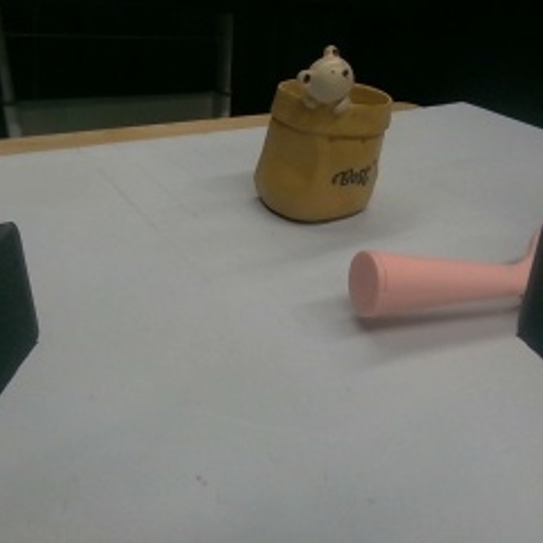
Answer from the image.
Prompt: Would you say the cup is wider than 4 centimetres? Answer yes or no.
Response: Yes

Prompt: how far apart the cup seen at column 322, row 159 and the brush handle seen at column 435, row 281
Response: 11 centimetres

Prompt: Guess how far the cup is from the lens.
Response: 30 centimetres

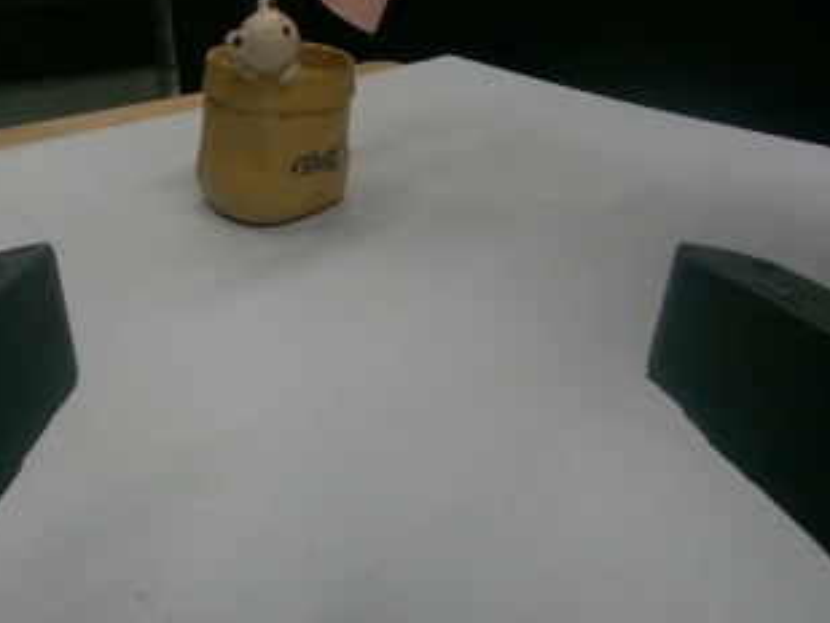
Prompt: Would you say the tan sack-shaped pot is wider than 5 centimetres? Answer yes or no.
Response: Yes

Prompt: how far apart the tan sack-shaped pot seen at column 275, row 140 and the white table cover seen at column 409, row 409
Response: 15 centimetres

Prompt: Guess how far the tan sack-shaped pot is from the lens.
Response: 28 centimetres

